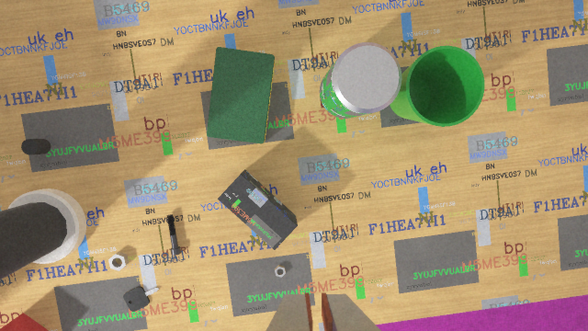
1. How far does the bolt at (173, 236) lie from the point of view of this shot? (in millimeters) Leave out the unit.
465
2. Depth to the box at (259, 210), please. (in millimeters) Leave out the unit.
421
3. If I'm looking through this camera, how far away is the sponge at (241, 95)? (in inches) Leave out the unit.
17.2
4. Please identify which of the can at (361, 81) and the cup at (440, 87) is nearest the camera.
can
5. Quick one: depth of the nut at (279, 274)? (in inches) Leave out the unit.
18.9
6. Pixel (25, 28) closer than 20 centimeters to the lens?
no
